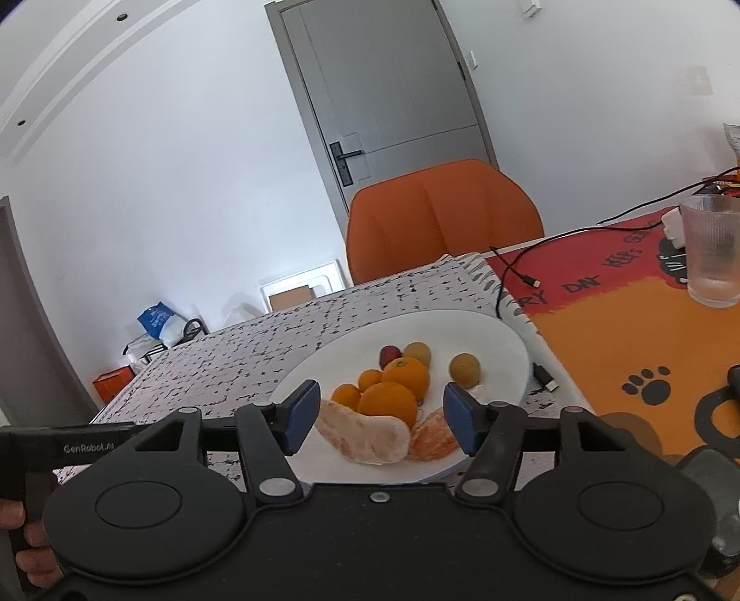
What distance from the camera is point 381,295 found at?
0.504 m

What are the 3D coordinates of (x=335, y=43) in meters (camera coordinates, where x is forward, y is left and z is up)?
(1.381, 0.230, 1.339)

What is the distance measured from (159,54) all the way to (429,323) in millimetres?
2262

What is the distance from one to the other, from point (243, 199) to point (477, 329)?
1.728 m

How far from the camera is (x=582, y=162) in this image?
868 millimetres

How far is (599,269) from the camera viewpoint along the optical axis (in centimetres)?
37.9

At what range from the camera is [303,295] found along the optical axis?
72.31 inches

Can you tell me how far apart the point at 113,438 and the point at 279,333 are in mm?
354

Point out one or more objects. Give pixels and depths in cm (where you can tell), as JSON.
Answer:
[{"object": "white plate", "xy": [486, 333], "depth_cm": 27.1}, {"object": "black cable", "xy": [517, 277]}, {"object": "ribbed glass", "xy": [712, 249]}, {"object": "dark red fruit", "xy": [390, 354]}]

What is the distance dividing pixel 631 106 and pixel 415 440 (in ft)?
2.768

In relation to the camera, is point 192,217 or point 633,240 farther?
point 192,217

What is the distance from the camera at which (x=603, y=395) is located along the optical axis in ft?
0.683

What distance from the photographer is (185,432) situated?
74mm

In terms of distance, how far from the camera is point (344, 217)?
172.3 centimetres

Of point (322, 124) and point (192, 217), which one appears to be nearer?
point (322, 124)

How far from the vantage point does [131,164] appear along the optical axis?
156.8 cm

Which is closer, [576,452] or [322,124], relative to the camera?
[576,452]

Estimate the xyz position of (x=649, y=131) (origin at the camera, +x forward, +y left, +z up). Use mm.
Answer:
(519, -598, 388)
